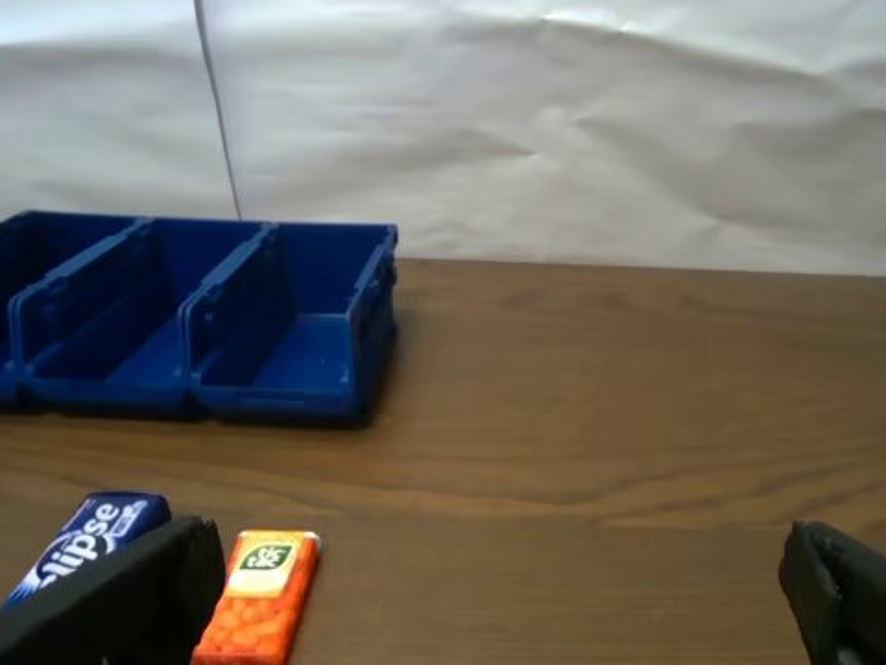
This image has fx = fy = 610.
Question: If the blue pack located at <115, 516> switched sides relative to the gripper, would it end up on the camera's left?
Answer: No

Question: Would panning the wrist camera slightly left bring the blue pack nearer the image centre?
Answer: Yes

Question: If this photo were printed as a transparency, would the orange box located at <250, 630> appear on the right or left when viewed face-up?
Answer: Left

